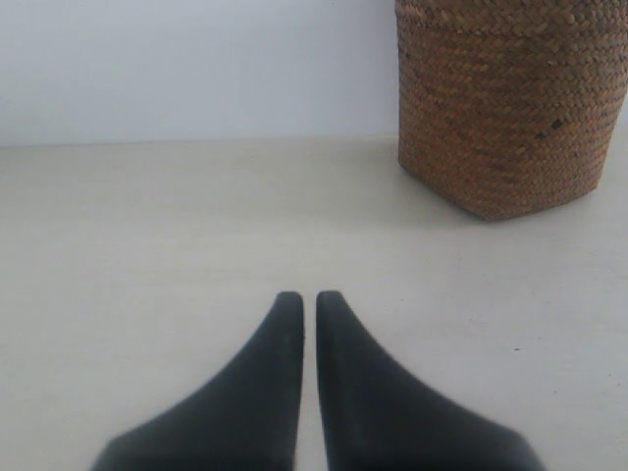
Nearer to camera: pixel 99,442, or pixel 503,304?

pixel 99,442

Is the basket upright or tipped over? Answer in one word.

Upright

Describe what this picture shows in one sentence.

A brown woven basket stands at the back right of a pale, mostly empty surface, with two dark gripper fingers in the foreground.

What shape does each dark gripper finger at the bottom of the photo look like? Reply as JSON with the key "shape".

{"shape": "triangular"}

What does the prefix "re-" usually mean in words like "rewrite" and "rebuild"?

It usually means to do something again.

